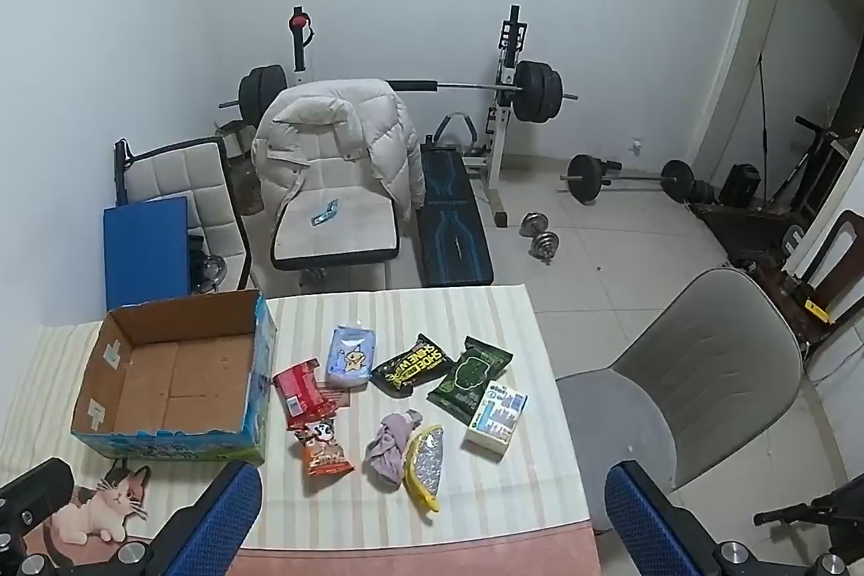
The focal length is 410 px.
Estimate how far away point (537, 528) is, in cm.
54.0
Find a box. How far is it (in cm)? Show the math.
Location: (493, 423)
Opposite edges: (483, 446), (510, 388)
Size in the image = sqrt((510 - 483)^2 + (446 - 388)^2) = 64 px
Physical size: about 9.7 cm
Depth = focal length * physical size / size in the image = 410 * 9.7 / 64 = 62.1 cm
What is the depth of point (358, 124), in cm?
128.2
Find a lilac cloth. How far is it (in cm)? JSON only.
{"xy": [386, 450], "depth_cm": 55.6}
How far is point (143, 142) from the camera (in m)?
1.081
